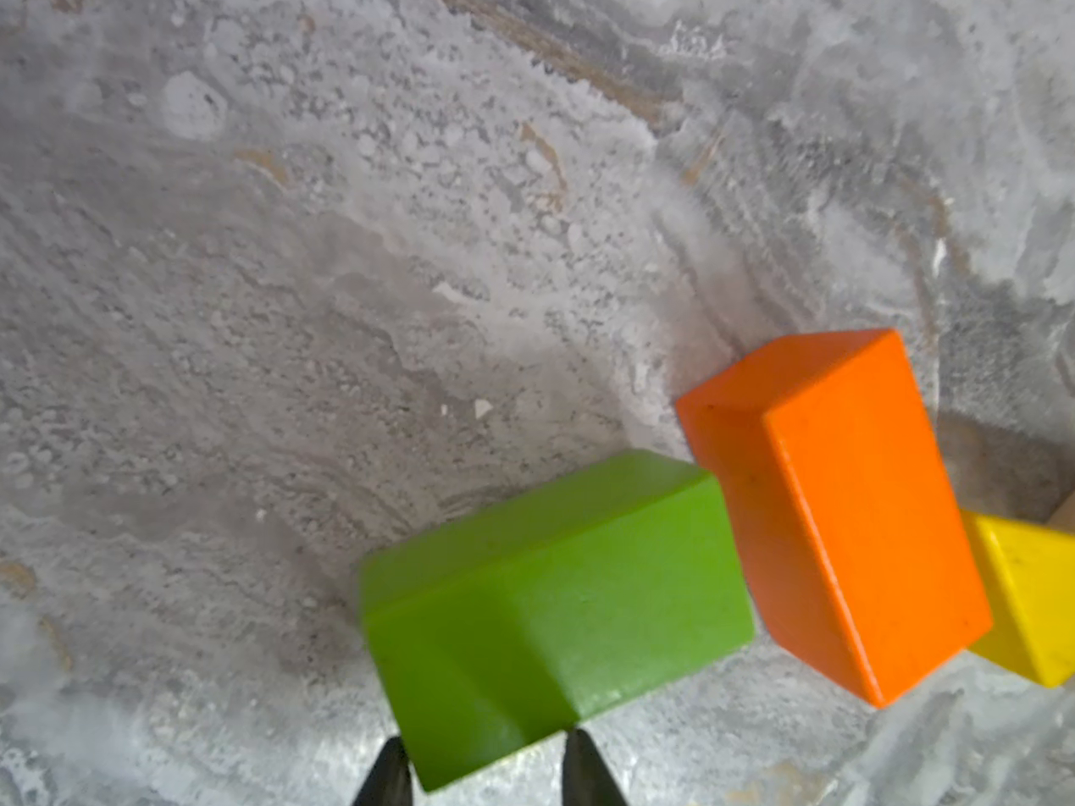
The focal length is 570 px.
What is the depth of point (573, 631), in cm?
8.9
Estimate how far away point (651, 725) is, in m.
0.126
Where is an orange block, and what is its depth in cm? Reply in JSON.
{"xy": [809, 426], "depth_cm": 9.3}
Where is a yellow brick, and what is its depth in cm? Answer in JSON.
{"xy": [1069, 587], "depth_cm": 10.9}
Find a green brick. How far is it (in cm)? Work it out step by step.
Location: (549, 605)
Opposite edges: (382, 680), (732, 538)
Size in the image = sqrt((732 - 382)^2 + (680 - 538)^2) = 378 px
Actual size: about 6.0 cm
Distance = focal length * actual size / size in the image = 570 * 6.0 / 378 = 9.0 cm
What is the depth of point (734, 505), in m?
0.113
